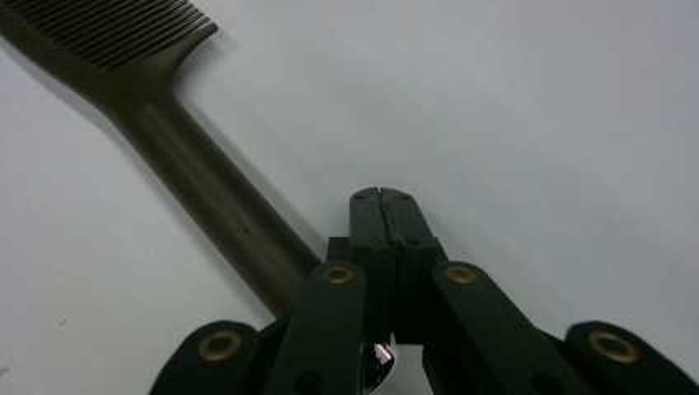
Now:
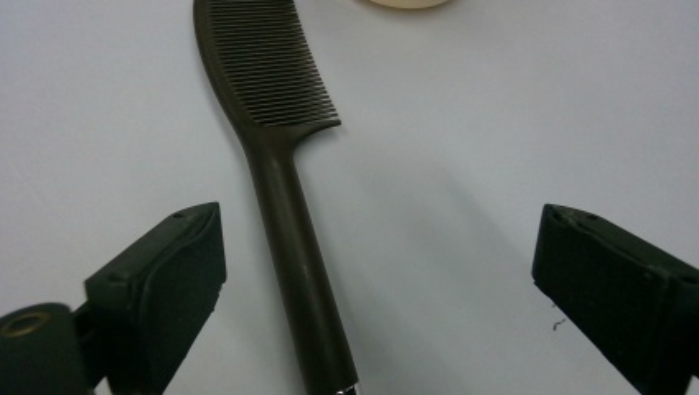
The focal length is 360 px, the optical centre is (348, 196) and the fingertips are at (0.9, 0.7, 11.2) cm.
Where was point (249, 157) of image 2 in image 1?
[111, 116]
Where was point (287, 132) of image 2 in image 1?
[149, 66]
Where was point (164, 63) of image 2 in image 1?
out of view
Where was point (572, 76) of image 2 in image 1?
out of view
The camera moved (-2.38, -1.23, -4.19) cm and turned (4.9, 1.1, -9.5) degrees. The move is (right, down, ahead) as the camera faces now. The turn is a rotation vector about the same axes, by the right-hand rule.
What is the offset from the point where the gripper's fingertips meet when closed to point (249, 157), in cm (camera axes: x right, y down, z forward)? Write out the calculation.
In image 1: (111, 116)
Lens distortion: small
Without the rotation = (111, 116) rotated by (-4.9, -1.1, 9.5) degrees = (120, 109)
Disparity in x = 120 − 249 = -129 px
Pixels from centre = 120 − 348 = -228 px
Depth = (focal length × move right − pixels from centre × move ahead) / disparity = (360 × (-2.38) − (-228) × (-4.19)) / (-129) = (-856.8 − 955.32) / (-129) = -1812.12 / (-129) = 14.0 cm
Right of the camera = (x − centre x) × depth / focal length = (249 − 348) × 14.0 / 360 = -3.9 cm
Down from the camera = (y − centre y) × depth / focal length = (157 − 196) × 14.0 / 360 = -1.5 cm
From the fingertips = (right, down, depth) − fingertips = (-3.9, -1.5, 14.0) − (0.9, 0.7, 11.2) = (-4.8, -2.2, 2.8) cm
Is that point where the fingertips would close? no
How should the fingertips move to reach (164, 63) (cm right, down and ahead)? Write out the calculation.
In image 1: out of view, so can't triangulate
Depth ≈ 16.7 cm
Right of the camera ≈ -8.7 cm
Down from the camera ≈ -6.3 cm
From the fingertips = (right, down, depth) − fingertips = (-8.7, -6.3, 16.7) − (0.9, 0.7, 11.2) = (-9.6, -7.0, 5.5) cm
Is that point where the fingertips would close? no
